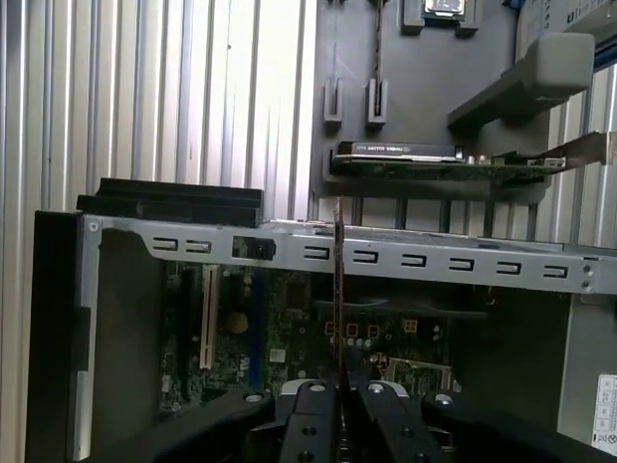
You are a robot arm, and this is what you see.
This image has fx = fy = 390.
Query: camera to point (x=591, y=330) distance pls
Result: 19.5 centimetres
Query: Estimate depth: point (x=144, y=229).
Result: 17.8 centimetres
Query: How far does the camera sit from point (x=459, y=352)?
Result: 33.0 centimetres
Query: Point (x=199, y=187) to point (x=39, y=282), how far?
Result: 8.7 centimetres
Query: the camera and point (x=199, y=187) more than 50 centimetres apart? (Y/N)
Result: N
